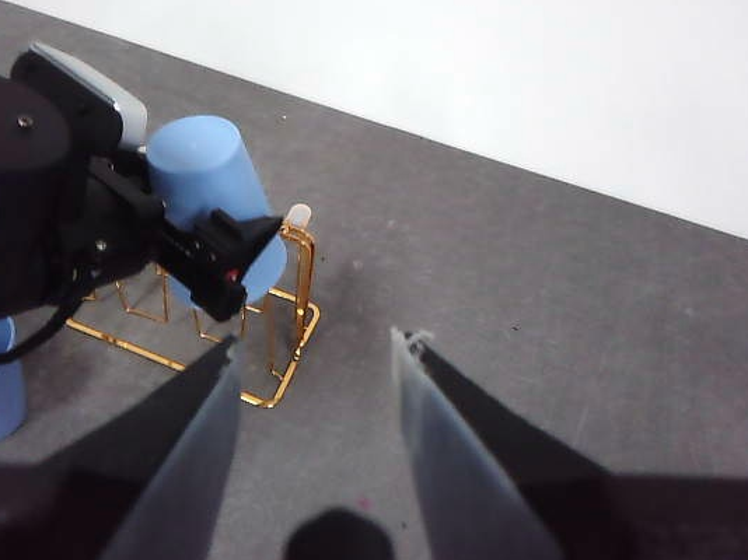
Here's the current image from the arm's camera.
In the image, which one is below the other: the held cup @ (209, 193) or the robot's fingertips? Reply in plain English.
The robot's fingertips appear below the held cup @ (209, 193) in the image.
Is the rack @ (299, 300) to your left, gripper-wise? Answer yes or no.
yes
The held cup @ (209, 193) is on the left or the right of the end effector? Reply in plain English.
Confirmed: left.
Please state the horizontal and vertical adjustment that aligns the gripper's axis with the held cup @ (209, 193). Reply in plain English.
Go 0.062 m to the left and 0.029 m down.
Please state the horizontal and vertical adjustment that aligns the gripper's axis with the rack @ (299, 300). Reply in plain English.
The alignment correction needed for the rack @ (299, 300) in gripper coordinates is 0.026 m to the left and 0.185 m down.
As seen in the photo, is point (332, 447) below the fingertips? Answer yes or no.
Yes.
